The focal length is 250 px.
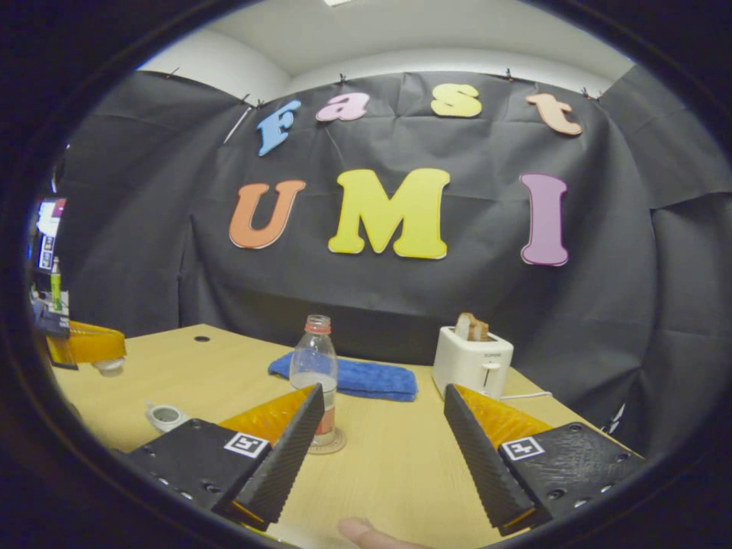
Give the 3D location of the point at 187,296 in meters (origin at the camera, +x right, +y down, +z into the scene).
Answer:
(-0.928, 0.121, 1.011)

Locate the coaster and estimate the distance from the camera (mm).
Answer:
(335, 444), 284 mm

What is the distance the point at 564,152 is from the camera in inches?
20.52

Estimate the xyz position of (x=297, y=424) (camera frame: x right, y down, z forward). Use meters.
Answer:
(-0.034, 0.077, 0.090)

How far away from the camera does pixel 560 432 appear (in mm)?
51

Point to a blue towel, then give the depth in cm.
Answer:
[364,379], 50.2 cm

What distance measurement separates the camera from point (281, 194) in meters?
0.907

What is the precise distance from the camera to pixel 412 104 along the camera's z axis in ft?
2.543

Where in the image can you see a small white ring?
[165, 416]

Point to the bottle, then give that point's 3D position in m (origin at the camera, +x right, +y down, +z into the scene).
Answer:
[315, 366], at (-0.065, 0.128, 0.280)

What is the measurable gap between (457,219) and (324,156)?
1.941 feet

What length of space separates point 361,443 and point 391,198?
28.41 inches

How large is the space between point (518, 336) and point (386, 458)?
538 millimetres

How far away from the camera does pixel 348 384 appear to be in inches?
18.55

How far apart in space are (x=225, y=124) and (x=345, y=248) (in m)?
1.371

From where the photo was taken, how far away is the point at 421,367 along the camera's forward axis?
26.62 inches

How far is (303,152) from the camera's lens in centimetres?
91.1

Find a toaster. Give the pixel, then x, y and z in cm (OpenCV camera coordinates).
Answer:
(471, 362), at (19.9, 19.2, 41.1)

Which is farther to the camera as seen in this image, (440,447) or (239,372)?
(239,372)

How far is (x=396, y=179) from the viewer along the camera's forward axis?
28.98 inches

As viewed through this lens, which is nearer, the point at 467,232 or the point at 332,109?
the point at 467,232
